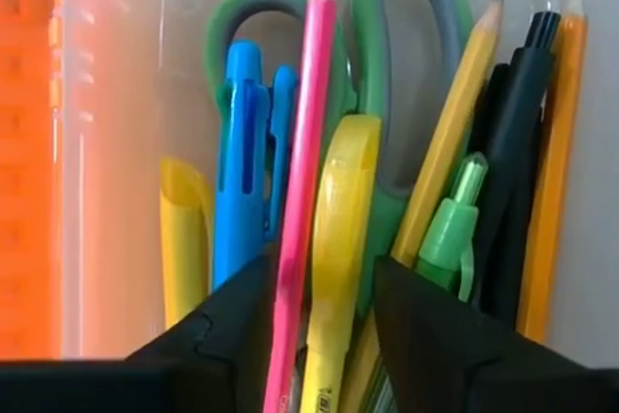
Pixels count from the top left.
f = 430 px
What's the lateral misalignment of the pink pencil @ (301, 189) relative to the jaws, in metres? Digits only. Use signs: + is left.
+0.008
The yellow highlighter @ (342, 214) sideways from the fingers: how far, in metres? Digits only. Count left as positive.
-0.002
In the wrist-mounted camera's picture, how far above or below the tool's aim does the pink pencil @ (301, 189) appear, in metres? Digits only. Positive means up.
+0.024
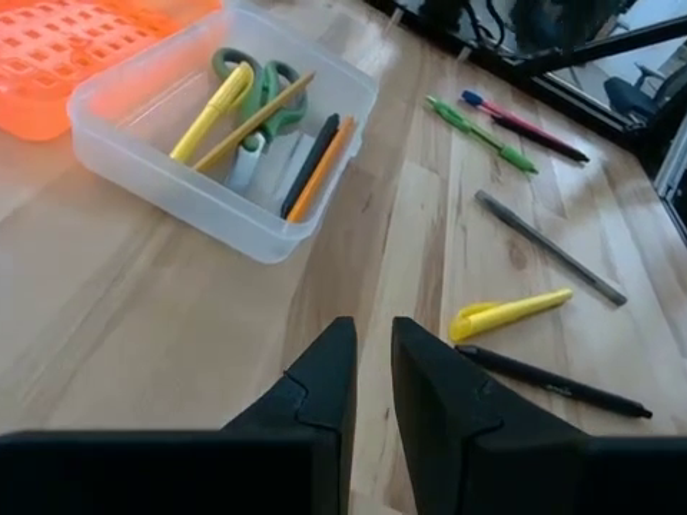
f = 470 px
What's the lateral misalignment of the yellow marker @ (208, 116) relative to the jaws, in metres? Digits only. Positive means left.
+0.090
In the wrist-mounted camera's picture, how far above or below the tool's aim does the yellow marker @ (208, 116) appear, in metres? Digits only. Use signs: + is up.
+0.042
